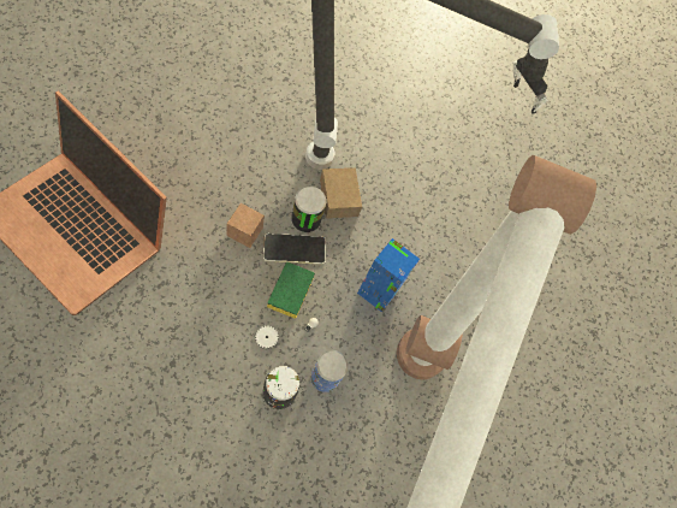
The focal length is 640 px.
the depth at the box at pixel 387,275?

1.4 m

i need the depth for the can at pixel 308,208

1.5 m

Tell me how far into the scene the gear at pixel 266,334 sits, measured from the camera.

1.5 m

Let me know the depth of the spot at 497,190.

1.7 m

